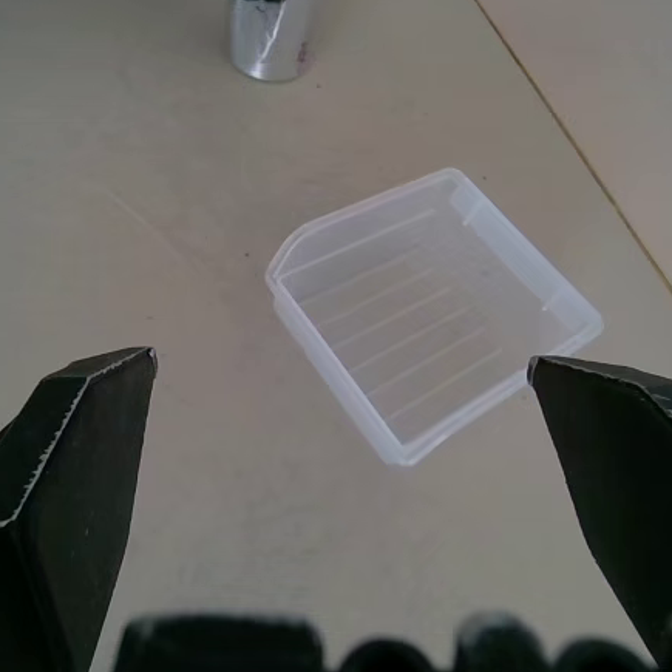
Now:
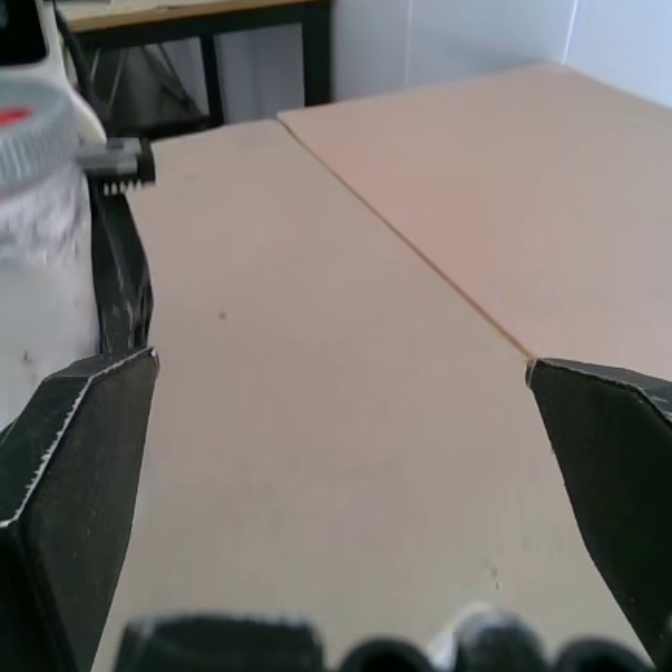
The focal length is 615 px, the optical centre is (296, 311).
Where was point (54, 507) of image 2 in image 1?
on the gripper
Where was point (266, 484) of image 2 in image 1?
[287, 116]
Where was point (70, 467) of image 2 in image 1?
on the gripper
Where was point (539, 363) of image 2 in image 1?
on the gripper
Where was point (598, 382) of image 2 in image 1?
on the gripper
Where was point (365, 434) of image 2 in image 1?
[372, 104]
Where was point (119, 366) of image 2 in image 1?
on the gripper
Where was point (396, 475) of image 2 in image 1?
[391, 136]
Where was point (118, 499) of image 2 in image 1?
on the gripper
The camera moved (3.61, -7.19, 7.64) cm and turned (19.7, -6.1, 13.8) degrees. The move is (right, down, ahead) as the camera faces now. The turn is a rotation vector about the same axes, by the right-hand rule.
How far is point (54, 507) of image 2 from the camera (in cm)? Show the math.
Match in image 1: it moves with the camera, so can't triangulate
Depth by eye ≈ 6.3 cm
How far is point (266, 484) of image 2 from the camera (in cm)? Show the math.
Match in image 1: (287, 116)
Lens distortion: small
With the camera's turn undone = (287, 116) rotated by (-19.7, 6.1, -13.8) degrees = (332, 331)
Disparity in y = 331 - 484 = -153 px
Pixels from centre = 331 - 311 = 20 px
Depth = (focal length · move down - pixels from centre · move ahead) / disparity = (615 · (-7.19) - 20 · 7.64) / (-153) = (-4421.85 - 152.8) / (-153) = -4574.65 / (-153) = 29.9 cm
